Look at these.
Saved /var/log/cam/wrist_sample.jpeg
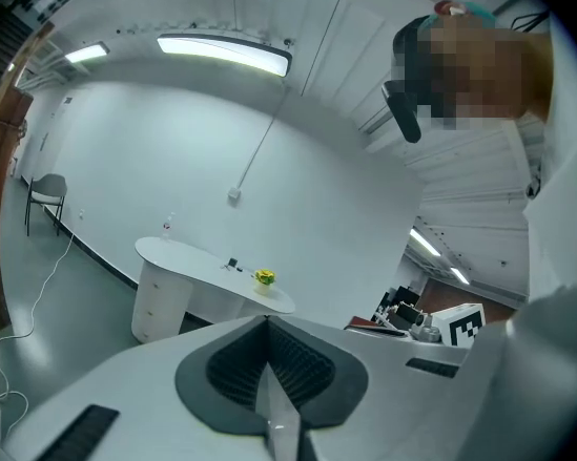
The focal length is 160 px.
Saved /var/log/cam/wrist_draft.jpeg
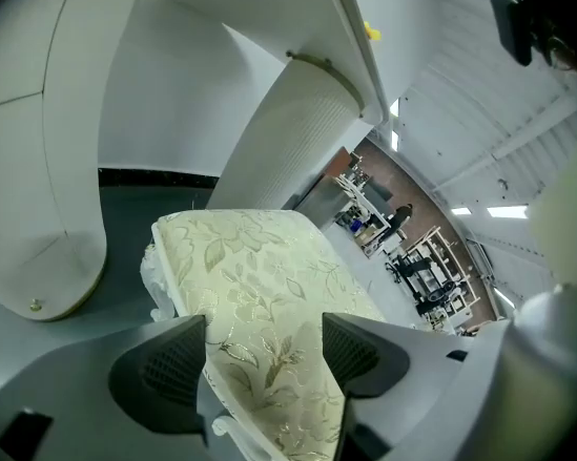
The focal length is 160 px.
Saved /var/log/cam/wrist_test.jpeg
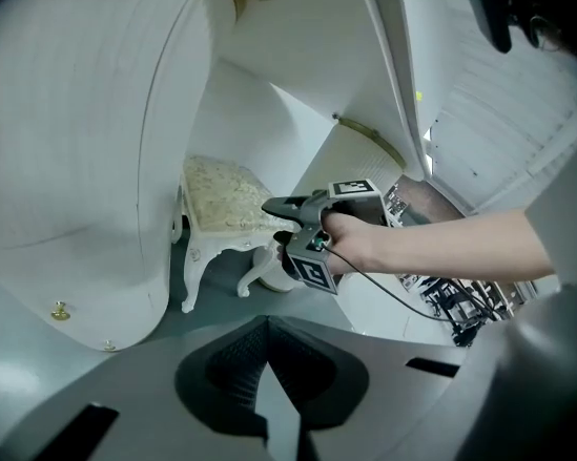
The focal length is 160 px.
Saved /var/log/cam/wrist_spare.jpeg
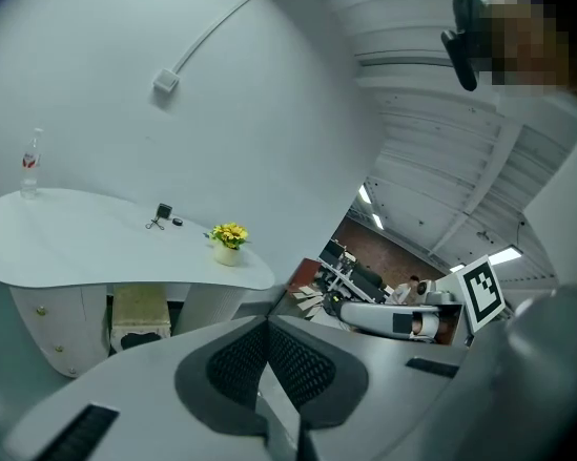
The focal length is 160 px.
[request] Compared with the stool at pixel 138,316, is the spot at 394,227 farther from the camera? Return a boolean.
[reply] true
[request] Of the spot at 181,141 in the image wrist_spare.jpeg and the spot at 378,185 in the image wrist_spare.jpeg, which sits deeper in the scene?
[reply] Seen from the camera, of the spot at 181,141 in the image wrist_spare.jpeg and the spot at 378,185 in the image wrist_spare.jpeg the further one is the spot at 378,185 in the image wrist_spare.jpeg.
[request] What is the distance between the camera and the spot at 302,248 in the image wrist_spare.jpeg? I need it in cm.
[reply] Looking through the camera, the spot at 302,248 in the image wrist_spare.jpeg is about 162 centimeters away.
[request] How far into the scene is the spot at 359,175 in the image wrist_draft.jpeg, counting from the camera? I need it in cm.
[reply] The camera sees the spot at 359,175 in the image wrist_draft.jpeg at a depth of 330 centimeters.
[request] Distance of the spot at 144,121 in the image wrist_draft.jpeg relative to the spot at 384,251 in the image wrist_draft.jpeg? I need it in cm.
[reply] distance from the spot at 384,251 in the image wrist_draft.jpeg to the spot at 144,121 in the image wrist_draft.jpeg is roughly 564 centimeters
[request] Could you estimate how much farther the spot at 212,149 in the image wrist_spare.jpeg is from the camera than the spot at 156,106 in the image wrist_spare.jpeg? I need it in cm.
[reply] Depth-wise, the spot at 212,149 in the image wrist_spare.jpeg exceeds the spot at 156,106 in the image wrist_spare.jpeg by 27 centimeters.
